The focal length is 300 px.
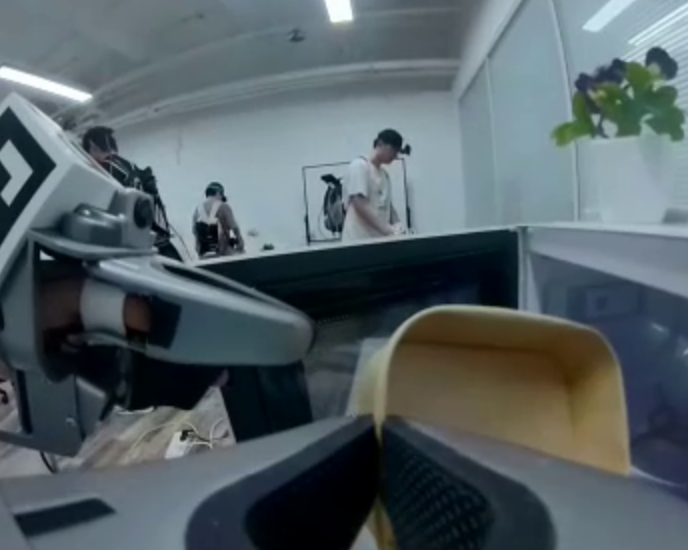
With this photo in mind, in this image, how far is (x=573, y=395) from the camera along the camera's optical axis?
0.145 meters

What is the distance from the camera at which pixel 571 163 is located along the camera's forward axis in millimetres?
1167

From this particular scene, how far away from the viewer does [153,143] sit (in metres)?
3.717

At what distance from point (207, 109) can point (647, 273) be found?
4464 millimetres

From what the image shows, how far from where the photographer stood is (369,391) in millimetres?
123

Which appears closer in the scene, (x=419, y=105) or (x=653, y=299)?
(x=653, y=299)

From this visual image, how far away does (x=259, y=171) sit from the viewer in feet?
11.572

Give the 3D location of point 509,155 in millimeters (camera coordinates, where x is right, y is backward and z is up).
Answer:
(1186, -1895, 881)

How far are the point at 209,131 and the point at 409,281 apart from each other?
4.142 m

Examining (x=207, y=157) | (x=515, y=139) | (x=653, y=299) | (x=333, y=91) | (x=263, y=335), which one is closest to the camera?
(x=263, y=335)

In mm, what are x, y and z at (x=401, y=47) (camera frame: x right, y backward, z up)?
(561, -2763, 2495)

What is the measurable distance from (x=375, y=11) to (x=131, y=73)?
2.899 metres

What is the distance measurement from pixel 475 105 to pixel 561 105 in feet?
4.939

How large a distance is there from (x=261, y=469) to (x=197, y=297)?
0.262 ft

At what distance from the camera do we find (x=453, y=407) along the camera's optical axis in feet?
0.488

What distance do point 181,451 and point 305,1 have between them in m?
3.522

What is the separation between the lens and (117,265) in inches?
4.68

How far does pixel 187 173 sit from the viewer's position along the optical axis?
12.151 feet

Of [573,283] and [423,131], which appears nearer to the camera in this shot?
[573,283]

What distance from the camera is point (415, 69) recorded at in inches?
110.67

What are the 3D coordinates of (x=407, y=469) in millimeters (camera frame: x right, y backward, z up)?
(20, -92, -67)

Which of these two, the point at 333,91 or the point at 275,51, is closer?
the point at 275,51

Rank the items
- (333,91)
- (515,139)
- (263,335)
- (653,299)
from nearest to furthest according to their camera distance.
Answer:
(263,335), (653,299), (515,139), (333,91)
